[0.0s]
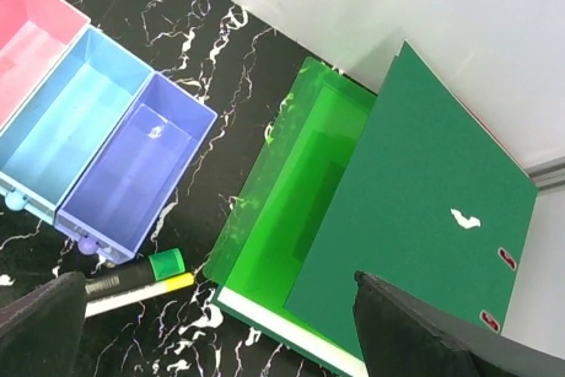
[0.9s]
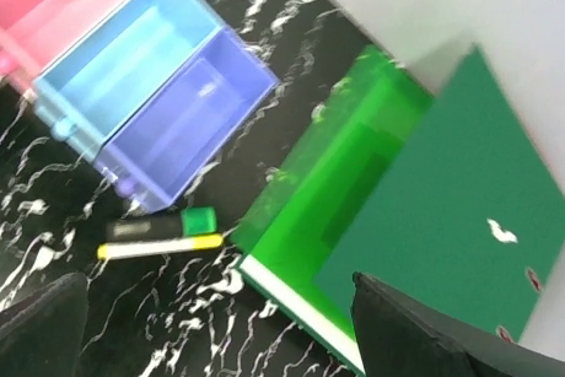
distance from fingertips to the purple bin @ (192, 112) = 38 cm
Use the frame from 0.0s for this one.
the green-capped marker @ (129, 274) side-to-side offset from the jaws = 9 cm left
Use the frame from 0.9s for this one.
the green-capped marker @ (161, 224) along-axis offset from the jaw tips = 22 cm
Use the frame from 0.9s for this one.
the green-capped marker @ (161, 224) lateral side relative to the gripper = left
